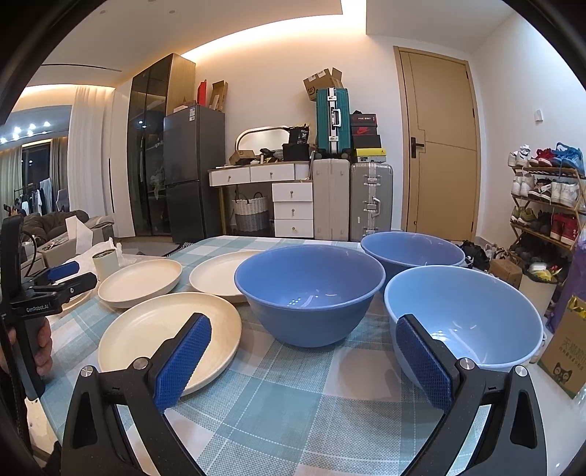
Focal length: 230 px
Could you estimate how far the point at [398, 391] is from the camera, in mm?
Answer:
Its depth is about 161 millimeters.
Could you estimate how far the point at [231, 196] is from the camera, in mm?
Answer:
Its depth is about 2037 millimeters.
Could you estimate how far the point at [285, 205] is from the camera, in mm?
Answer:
Its depth is about 1754 millimeters.
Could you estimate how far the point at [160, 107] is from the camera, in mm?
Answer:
Its depth is about 1847 millimeters.
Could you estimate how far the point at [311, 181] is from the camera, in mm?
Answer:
Its depth is about 1650 millimeters.
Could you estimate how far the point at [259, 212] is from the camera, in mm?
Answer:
Its depth is about 1869 millimeters.
